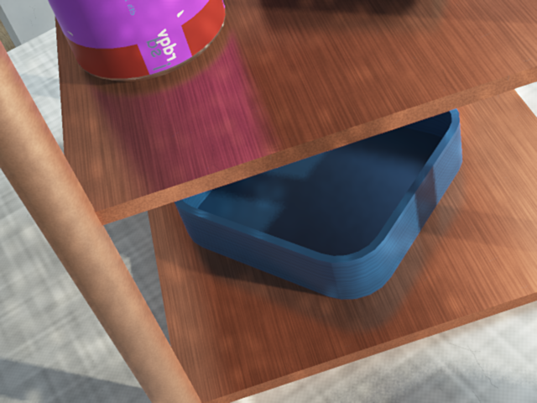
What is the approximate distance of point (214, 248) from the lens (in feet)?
1.549

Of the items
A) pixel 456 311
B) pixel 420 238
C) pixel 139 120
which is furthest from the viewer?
pixel 420 238

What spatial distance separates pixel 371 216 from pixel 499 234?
7.3cm

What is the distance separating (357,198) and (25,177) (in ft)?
0.804

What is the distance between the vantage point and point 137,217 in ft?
1.714

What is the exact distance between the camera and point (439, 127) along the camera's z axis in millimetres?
490

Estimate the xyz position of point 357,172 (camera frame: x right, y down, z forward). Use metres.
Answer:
(0.055, -0.018, 0.490)

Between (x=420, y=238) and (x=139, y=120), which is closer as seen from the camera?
(x=139, y=120)

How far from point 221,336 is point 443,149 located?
0.529 feet

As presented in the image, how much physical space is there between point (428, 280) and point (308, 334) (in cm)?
7.1

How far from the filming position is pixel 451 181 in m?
0.471

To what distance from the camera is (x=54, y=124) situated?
2.014 ft

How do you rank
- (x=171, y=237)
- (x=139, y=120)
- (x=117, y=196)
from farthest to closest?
(x=171, y=237) > (x=139, y=120) > (x=117, y=196)

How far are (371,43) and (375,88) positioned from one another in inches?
1.21

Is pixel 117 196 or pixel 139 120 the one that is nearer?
pixel 117 196

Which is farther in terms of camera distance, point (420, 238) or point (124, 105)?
point (420, 238)

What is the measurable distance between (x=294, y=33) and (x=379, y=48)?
1.67 inches

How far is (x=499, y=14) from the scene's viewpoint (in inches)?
13.04

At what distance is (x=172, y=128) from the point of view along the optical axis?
328mm

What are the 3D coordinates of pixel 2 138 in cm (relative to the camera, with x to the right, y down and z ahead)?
(-8.7, -2.1, 25.9)

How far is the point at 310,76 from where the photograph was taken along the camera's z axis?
1.086 feet

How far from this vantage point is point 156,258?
1.582 ft

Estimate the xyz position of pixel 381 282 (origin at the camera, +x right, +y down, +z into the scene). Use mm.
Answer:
(61, 44, 427)
